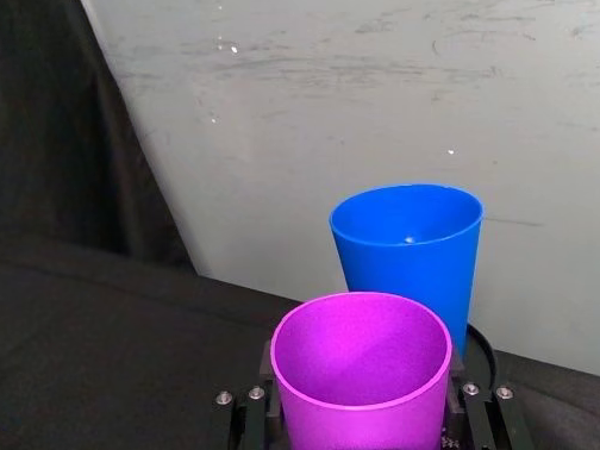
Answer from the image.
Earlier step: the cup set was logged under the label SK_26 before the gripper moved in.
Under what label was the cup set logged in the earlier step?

The cup set was logged under the label SK_26.

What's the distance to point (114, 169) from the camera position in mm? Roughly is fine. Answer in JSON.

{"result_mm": 860}

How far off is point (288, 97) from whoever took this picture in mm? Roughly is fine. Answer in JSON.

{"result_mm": 675}

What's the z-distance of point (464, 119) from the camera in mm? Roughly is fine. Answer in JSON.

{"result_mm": 541}

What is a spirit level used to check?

A spirit level is used to check whether a surface is perfectly horizontal or vertical.

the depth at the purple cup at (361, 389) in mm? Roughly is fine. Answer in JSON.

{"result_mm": 164}

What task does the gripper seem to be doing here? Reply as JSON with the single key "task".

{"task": "handling cups, possibly to stack or move them"}

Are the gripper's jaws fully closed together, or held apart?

Held apart, around a cup

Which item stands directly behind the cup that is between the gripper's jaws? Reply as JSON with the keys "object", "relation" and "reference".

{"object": "blue cup", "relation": "behind", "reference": "purple cup"}

